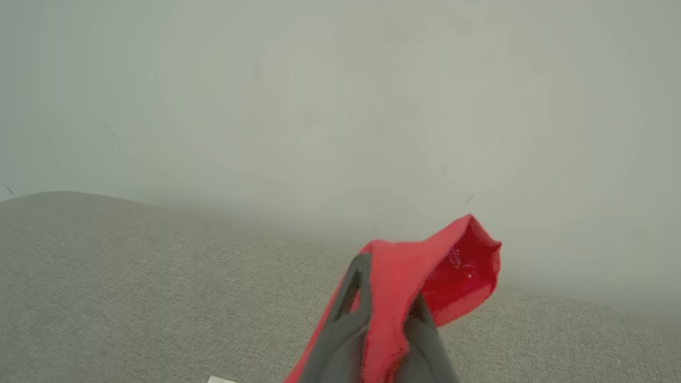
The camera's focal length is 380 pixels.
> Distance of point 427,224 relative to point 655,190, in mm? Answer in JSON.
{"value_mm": 241}
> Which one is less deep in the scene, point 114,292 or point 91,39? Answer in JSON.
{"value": "point 114,292"}
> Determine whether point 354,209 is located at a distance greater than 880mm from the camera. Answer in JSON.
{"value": false}
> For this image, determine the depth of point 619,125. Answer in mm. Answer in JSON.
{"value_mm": 331}
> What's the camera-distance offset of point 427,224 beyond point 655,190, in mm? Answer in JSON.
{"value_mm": 135}
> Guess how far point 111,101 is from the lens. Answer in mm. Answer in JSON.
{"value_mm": 652}
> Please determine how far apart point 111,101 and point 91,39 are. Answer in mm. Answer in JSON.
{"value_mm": 86}
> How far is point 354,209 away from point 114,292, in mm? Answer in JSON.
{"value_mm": 283}
